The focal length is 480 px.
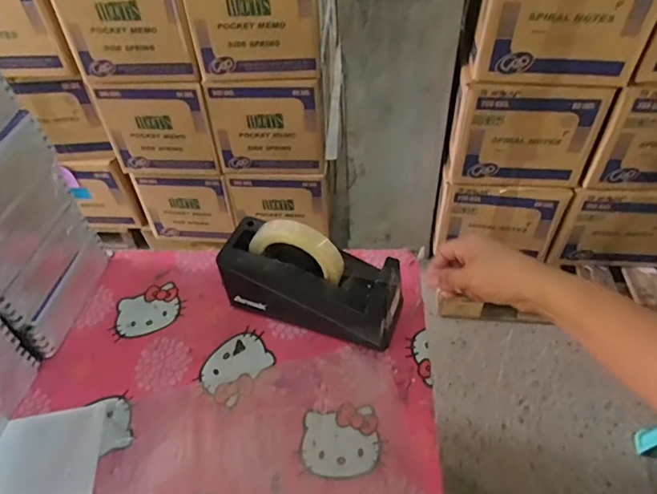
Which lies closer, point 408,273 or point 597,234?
point 408,273

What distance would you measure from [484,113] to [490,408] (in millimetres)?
795

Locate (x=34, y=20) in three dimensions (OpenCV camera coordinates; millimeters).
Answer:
(-728, -560, 1189)

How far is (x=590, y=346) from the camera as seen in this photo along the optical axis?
1.259 feet

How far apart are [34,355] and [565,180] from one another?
1259mm

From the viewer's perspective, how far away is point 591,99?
1111 mm

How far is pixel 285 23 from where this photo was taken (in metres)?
1.119

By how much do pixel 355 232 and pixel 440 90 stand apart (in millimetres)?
571

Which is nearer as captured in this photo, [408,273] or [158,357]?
[158,357]

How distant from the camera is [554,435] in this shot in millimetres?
1265

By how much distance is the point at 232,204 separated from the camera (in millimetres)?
1524

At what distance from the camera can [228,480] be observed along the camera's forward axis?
1.519ft

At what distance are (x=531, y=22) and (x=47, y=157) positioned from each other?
95.9 centimetres

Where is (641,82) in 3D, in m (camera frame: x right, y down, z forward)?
(0.700, -0.369, 1.076)

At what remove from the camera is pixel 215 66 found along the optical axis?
47.25 inches

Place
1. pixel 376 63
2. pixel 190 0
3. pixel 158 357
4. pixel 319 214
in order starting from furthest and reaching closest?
pixel 319 214
pixel 376 63
pixel 190 0
pixel 158 357

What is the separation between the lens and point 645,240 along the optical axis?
1.396 metres

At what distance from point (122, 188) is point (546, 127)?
1291 millimetres

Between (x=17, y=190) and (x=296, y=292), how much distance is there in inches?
12.21

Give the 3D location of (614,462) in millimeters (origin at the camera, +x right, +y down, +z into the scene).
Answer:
(761, 571, 1277)

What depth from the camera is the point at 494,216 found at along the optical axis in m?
1.395

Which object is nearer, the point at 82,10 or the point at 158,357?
the point at 158,357

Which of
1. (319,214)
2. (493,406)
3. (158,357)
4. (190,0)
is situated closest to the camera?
(158,357)
